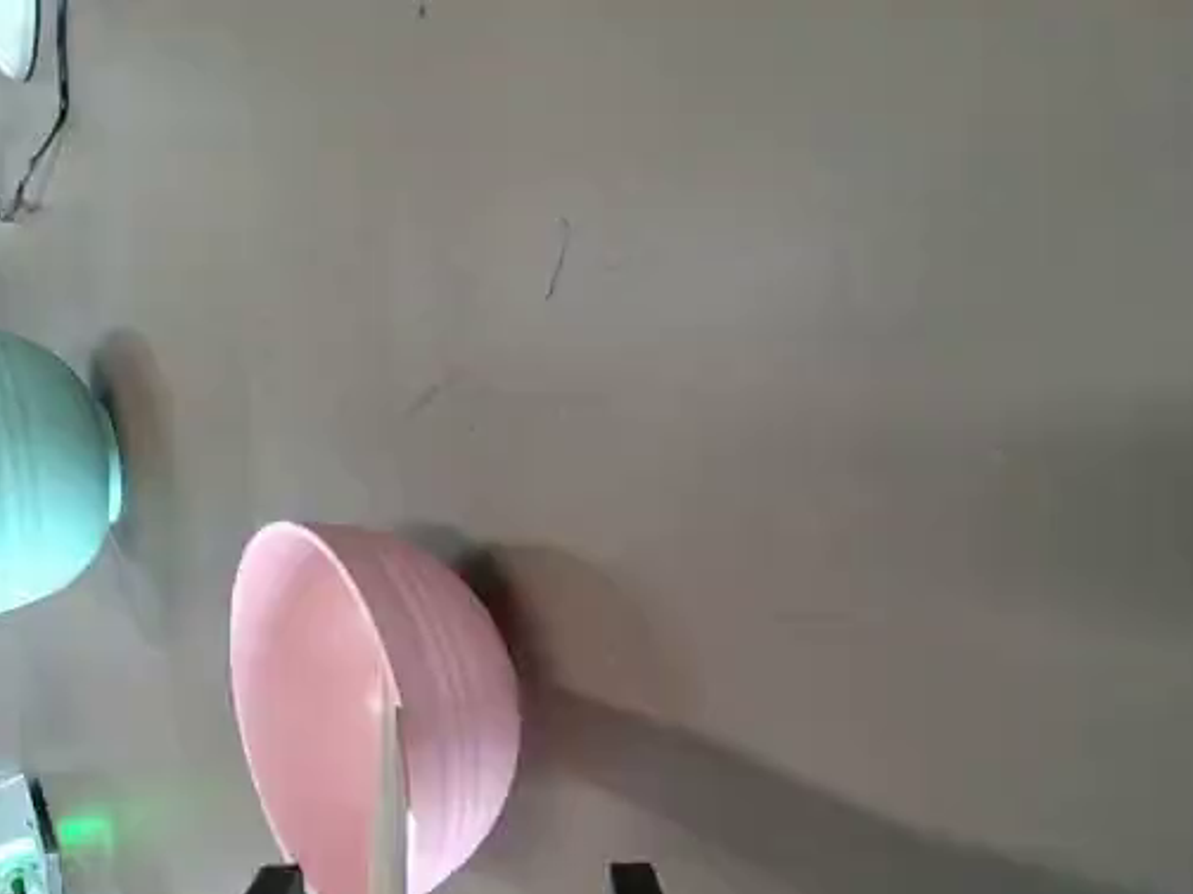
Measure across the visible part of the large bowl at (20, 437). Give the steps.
Physical size ≈ 16.5 cm
Edge pixels: (6, 333), (44, 596)
Size in the image = √((44 - 6)² + (596 - 333)²) = 266 px
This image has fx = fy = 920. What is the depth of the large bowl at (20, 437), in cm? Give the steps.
Depth = focal length · physical size / size in the image = 920 · 16.5 / 266 = 57.1 cm
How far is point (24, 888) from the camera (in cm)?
111.4
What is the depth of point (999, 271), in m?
0.151
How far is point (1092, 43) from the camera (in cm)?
13.6
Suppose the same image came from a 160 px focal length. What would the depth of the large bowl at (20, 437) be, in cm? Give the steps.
Depth = focal length · physical size / size in the image = 160 · 16.5 / 266 = 9.9 cm
